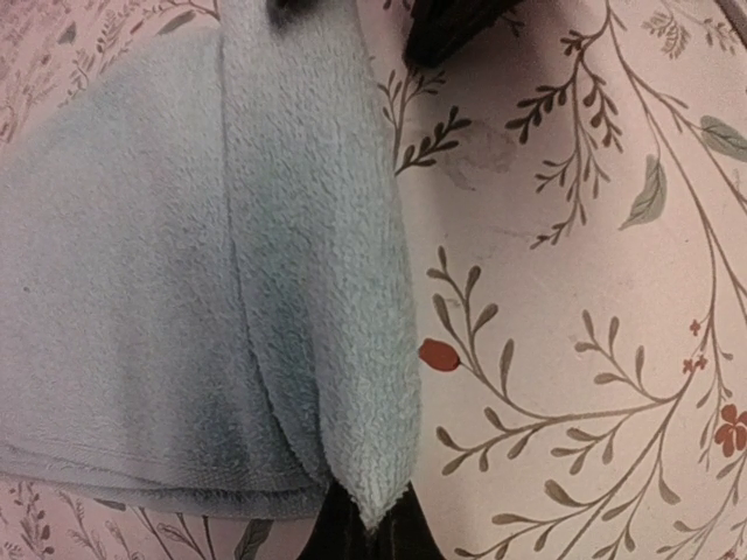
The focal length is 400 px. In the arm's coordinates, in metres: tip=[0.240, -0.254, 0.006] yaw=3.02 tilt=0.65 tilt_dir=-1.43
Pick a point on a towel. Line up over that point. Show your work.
Towel: pixel (208, 358)
Going straight down, the gripper lands at: (375, 469)
Offset right in the image ≈ -0.046 m
Offset up in the image ≈ 0.030 m
Image right, in the arm's axes = (cos(yaw), sin(yaw)) = (cos(3.02), sin(3.02)) = (-0.993, 0.121)
Image up, in the arm's axes = (-sin(yaw), cos(yaw)) = (-0.121, -0.993)
Move = offset right * image right + offset up * image up = -0.046 * (-0.993, 0.121) + 0.030 * (-0.121, -0.993) = (0.042, -0.035) m
Goal = tip + move = (0.240, -0.254) + (0.042, -0.035) = (0.282, -0.289) m
Distance to move = sqrt(0.042^2 + (-0.035)^2) = 0.055 m
Lined up before moving (within 0.02 m)? 0.055 >= 0.02, so no
